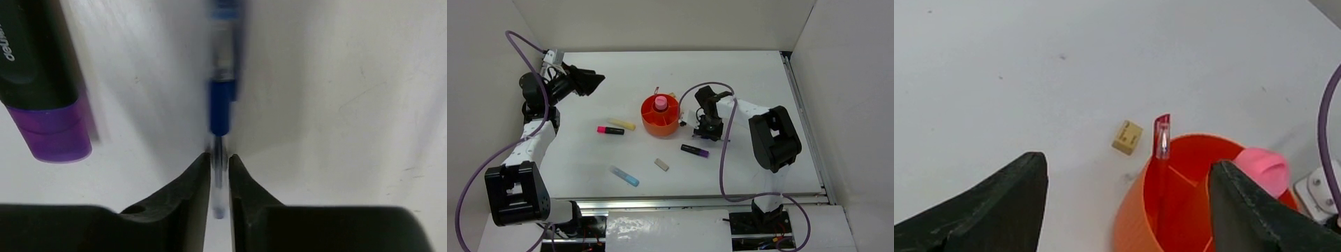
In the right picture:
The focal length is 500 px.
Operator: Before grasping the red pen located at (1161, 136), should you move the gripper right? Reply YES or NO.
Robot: YES
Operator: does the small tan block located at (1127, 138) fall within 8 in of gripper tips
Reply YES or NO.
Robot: NO
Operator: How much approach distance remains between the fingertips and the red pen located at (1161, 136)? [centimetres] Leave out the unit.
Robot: 15.2
